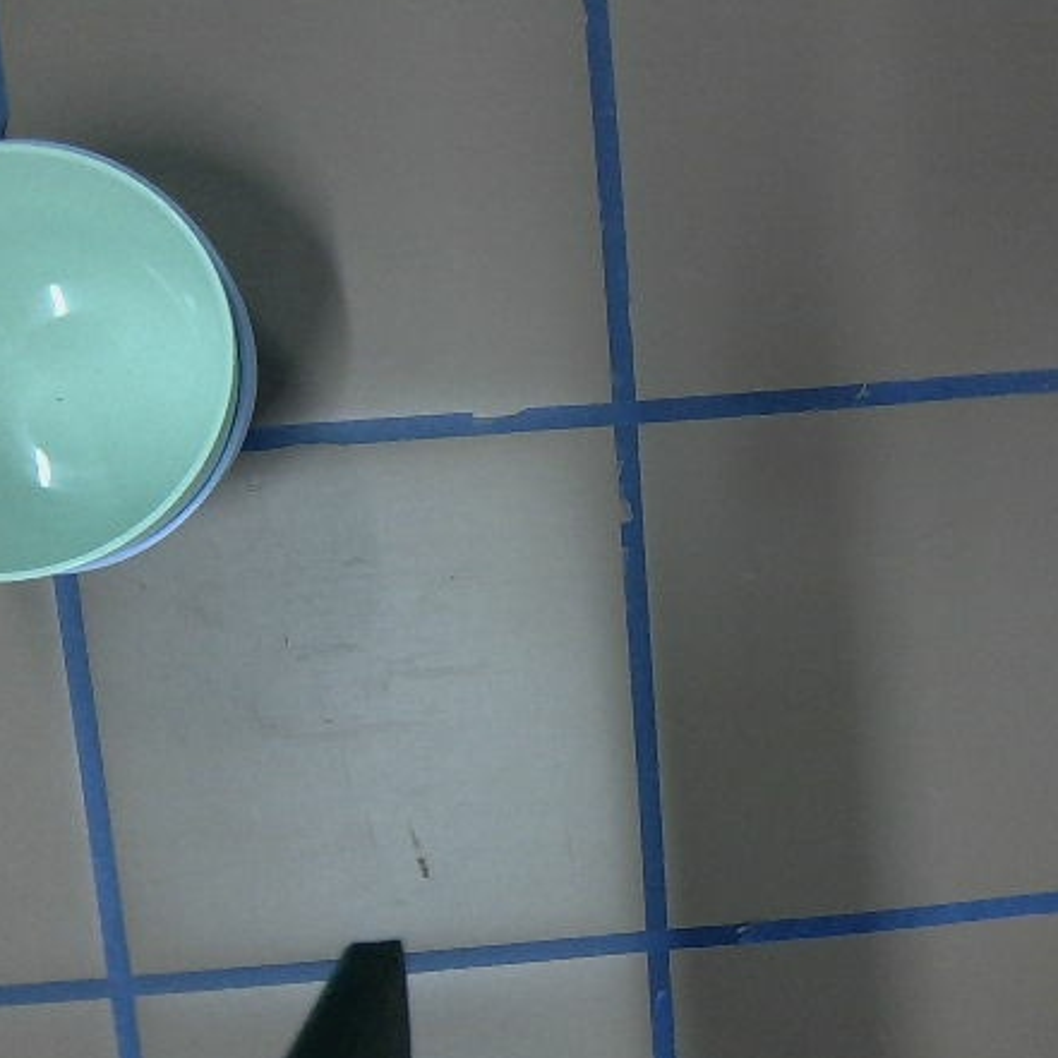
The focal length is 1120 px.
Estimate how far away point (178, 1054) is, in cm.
51.8
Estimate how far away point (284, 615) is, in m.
0.48
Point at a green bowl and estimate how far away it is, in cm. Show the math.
Location: (56, 329)
Edge pixels: (57, 145), (57, 572)
Apparent span = 572 − 145 = 427 px
Physical span ≈ 15.4 cm
Distance = focal length × physical span / apparent span = 1120 × 15.4 / 427 = 40.4 cm
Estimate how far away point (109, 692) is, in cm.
48.5
